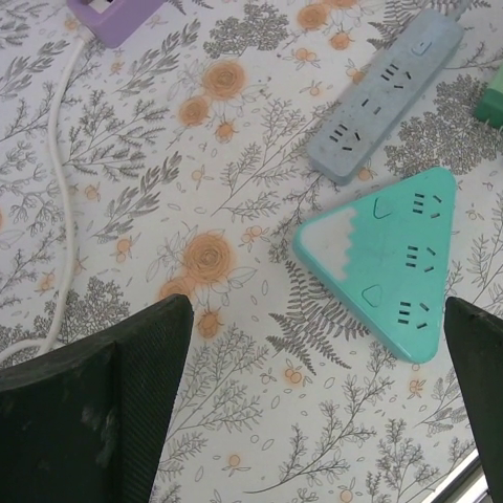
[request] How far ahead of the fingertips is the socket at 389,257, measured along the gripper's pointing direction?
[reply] About 11.3 centimetres
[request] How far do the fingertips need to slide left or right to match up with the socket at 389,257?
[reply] 5.4 centimetres right
